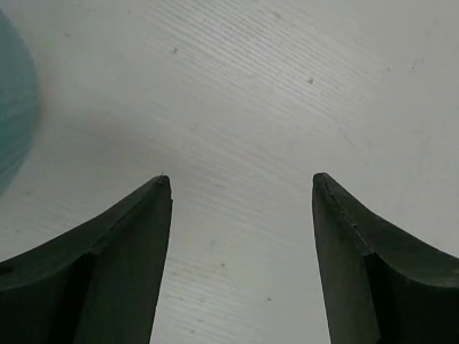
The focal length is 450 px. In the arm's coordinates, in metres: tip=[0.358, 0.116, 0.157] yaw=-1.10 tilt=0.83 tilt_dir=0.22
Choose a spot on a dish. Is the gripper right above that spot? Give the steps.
Dish: at (10, 106)
Spot straight below the gripper: (195, 142)
Gap right in the image ≈ -0.082 m
Gap up in the image ≈ 0.026 m
Image right, in the arm's axes = (cos(yaw), sin(yaw)) = (cos(-1.10), sin(-1.10)) = (0.454, -0.891)
Image up, in the arm's axes = (-sin(yaw), cos(yaw)) = (0.891, 0.454)
Move = gap right * image right + gap up * image up = -0.082 * (0.454, -0.891) + 0.026 * (0.891, 0.454) = (-0.014, 0.085) m
Target = tip + move = (0.358, 0.116) + (-0.014, 0.085) = (0.344, 0.201) m
Length of the move = sqrt((-0.014)^2 + 0.085^2) = 0.086 m
Lined up (within 0.02 m)? 0.086 >= 0.02, so no
